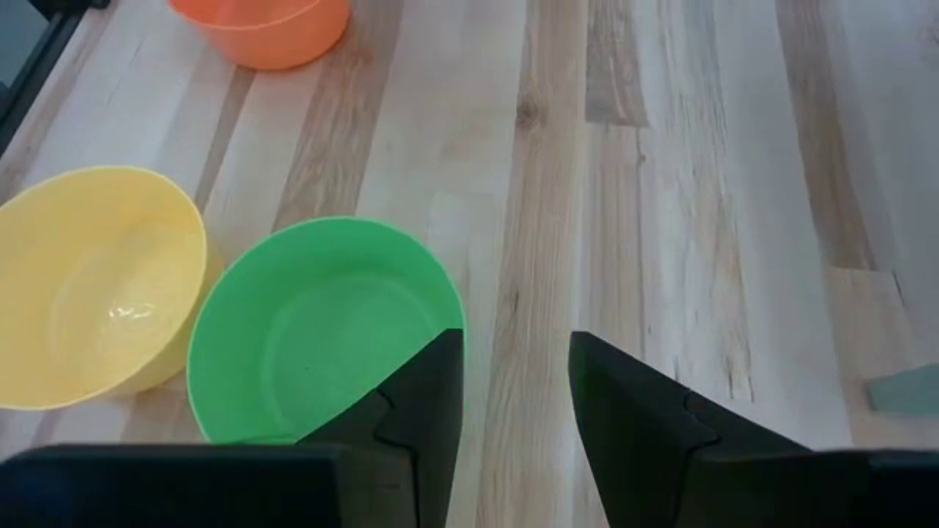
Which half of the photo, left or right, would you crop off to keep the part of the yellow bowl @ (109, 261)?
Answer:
right
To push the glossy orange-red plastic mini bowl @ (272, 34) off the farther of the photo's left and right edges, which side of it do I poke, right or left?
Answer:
left
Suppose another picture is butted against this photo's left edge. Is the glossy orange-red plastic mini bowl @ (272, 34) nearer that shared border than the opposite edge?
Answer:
yes
